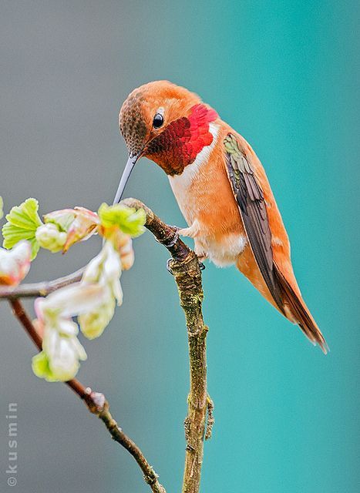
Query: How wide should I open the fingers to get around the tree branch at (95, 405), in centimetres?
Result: 0.5
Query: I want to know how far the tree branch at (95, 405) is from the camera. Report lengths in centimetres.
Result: 23.3
